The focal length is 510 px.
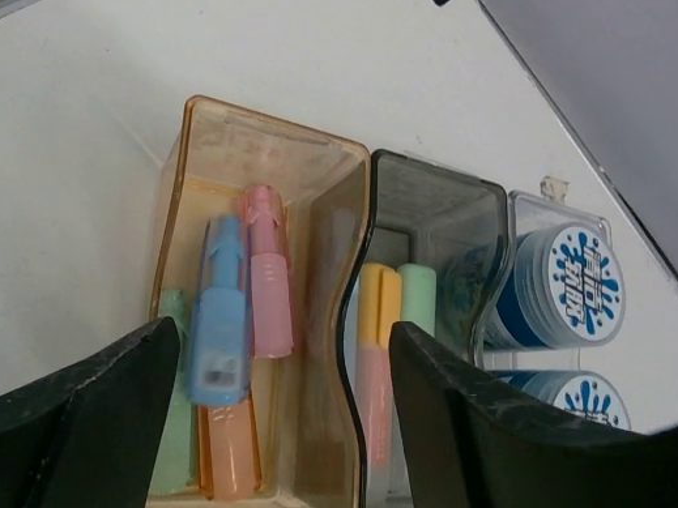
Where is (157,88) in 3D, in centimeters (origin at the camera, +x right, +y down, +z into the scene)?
(-9.0, -8.2, 25.0)

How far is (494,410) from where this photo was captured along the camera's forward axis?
8.1 cm

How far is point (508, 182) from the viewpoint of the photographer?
364 millimetres

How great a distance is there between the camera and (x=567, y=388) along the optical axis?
0.241 meters

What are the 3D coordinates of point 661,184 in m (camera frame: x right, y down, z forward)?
(0.261, -0.056, 0.436)

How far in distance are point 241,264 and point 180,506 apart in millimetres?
105

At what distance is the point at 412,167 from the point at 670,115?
0.898 feet

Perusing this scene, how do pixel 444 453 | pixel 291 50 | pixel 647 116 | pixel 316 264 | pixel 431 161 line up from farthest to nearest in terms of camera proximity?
1. pixel 647 116
2. pixel 431 161
3. pixel 291 50
4. pixel 316 264
5. pixel 444 453

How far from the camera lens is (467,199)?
26.7 centimetres

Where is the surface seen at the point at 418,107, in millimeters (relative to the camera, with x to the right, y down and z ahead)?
(50, -93, 336)

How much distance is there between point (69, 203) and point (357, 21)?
0.209 metres

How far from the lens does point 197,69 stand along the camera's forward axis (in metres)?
0.263

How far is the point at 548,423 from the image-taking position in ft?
0.246

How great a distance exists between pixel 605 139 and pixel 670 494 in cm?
45.3

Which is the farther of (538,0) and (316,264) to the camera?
(538,0)

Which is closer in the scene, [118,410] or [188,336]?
[118,410]

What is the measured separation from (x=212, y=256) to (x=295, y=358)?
64mm

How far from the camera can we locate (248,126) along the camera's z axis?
20.2 centimetres

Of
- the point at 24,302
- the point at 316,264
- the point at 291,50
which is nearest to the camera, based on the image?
the point at 24,302

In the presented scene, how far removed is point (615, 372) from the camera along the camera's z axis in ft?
1.241

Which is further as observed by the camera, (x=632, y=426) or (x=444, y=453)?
(x=632, y=426)

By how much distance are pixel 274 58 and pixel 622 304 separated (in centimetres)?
22.9

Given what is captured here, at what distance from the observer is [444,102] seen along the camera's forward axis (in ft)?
1.147
